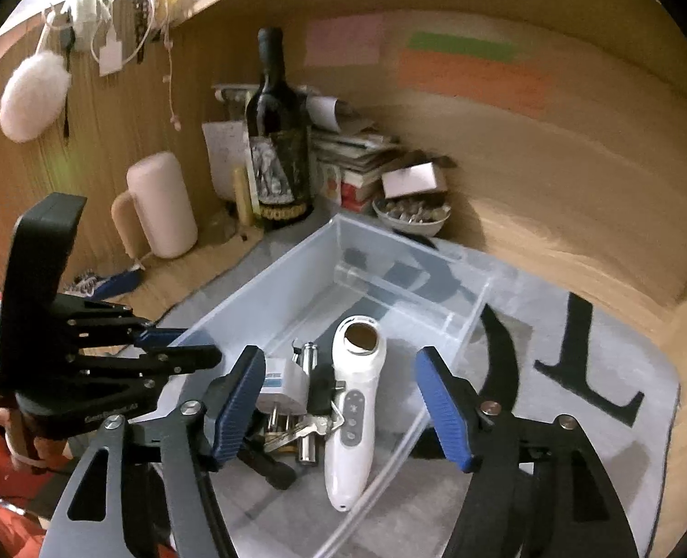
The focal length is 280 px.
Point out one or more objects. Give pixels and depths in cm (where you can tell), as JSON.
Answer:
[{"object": "dark wine bottle", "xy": [278, 148], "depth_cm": 29.0}, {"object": "white plug adapter", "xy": [285, 382], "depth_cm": 17.1}, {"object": "pink container", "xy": [163, 203], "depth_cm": 32.0}, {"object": "clear plastic bin", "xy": [273, 295]}, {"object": "metal cylinder", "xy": [308, 447], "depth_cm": 16.9}]

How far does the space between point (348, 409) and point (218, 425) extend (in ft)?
0.444

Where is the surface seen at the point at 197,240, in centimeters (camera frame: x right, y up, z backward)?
(-23.7, 6.3, -41.3)

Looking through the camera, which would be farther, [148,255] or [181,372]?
[148,255]

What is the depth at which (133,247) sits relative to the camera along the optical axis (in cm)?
31.9

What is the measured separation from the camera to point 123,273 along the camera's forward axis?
308mm

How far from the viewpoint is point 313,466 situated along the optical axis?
172mm

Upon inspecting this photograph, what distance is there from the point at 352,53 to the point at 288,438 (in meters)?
0.493

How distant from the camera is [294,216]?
35.4 centimetres

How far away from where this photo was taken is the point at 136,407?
0.339 ft

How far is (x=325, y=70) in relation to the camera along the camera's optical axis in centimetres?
38.0

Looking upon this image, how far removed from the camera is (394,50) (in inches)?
11.90

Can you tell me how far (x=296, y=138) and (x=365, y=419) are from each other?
0.292 m

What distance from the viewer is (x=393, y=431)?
19.3cm

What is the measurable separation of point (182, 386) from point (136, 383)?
11.8 centimetres

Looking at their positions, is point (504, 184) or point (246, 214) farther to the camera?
point (246, 214)

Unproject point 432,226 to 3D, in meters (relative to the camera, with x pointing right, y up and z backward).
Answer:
(0.114, 0.067, -0.349)

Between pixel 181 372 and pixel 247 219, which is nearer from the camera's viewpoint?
pixel 181 372
